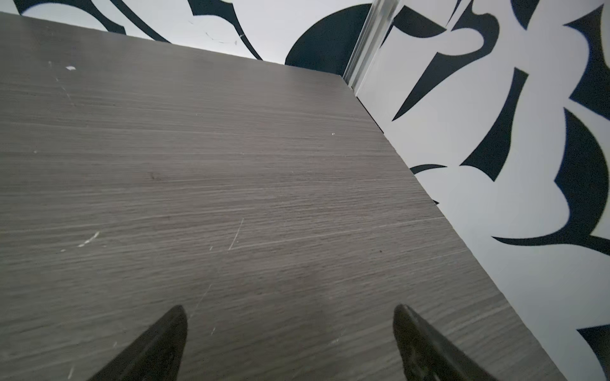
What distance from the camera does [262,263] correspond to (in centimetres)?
15.8

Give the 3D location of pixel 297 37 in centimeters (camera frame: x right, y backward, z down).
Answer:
(0.5, -39.7, -26.6)

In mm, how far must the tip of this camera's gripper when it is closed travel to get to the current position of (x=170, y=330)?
47

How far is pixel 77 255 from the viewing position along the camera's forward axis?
13.0 cm

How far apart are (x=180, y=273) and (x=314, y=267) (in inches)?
3.72

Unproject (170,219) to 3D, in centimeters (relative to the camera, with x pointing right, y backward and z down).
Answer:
(-9.2, -15.9, 2.0)

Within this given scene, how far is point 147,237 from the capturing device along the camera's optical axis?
14.7 centimetres

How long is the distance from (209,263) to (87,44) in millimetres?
342

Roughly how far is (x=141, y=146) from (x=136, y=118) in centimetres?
4.2

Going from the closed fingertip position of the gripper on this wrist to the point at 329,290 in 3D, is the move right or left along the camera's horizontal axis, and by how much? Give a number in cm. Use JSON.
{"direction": "right", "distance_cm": 2.8}

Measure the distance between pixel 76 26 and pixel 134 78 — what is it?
0.527ft

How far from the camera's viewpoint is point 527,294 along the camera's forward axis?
23.4 cm

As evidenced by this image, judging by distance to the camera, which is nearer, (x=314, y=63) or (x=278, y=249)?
(x=278, y=249)

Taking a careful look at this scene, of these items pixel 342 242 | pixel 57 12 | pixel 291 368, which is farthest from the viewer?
pixel 57 12

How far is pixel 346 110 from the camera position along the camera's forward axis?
0.365 m

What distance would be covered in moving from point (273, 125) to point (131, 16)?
27.9cm

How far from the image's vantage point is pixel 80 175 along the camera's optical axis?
0.162 m

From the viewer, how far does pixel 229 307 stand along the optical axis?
0.135 metres

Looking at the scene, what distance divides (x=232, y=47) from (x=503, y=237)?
0.477 metres

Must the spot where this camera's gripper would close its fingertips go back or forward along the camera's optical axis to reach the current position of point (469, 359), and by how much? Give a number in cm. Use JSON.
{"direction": "back", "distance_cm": 3.2}

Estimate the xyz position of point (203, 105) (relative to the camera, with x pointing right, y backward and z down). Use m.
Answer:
(-0.110, -0.259, -0.096)

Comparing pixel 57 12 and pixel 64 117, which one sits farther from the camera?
pixel 57 12

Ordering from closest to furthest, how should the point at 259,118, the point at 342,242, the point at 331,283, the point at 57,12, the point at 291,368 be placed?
the point at 291,368 < the point at 331,283 < the point at 342,242 < the point at 259,118 < the point at 57,12

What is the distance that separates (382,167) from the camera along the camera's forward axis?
0.942 ft

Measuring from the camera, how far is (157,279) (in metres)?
0.133

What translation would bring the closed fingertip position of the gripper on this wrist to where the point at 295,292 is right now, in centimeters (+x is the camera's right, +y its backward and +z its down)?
(0.2, -5.7, 1.7)

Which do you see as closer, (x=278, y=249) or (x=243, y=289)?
(x=243, y=289)
